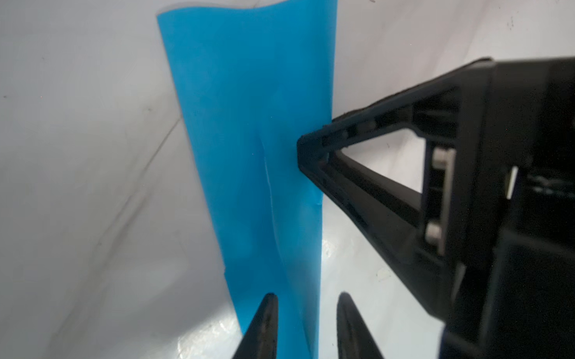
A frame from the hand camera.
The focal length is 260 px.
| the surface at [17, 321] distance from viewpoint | 9.6 cm |
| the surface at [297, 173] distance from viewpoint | 12.9 cm |
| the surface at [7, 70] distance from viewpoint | 8.9 cm |
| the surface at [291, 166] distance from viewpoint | 12.8 cm |
